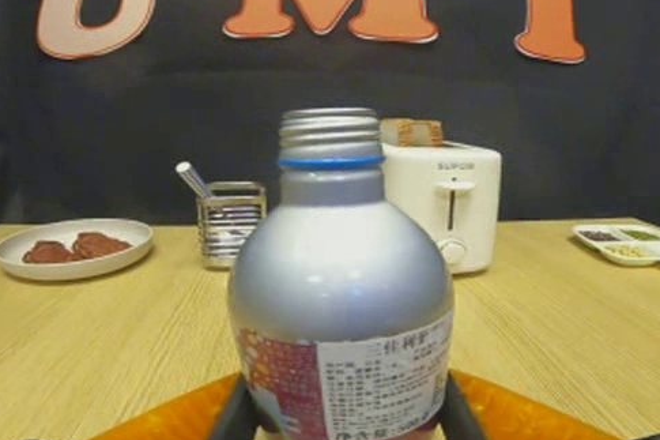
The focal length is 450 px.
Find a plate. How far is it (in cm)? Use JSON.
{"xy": [132, 232], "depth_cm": 58.7}
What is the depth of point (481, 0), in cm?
73.7
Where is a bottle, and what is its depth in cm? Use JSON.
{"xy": [338, 290], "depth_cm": 10.3}
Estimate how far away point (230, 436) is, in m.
0.109
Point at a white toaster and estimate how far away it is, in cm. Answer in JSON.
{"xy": [440, 177], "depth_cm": 44.6}
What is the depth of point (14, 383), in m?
0.231
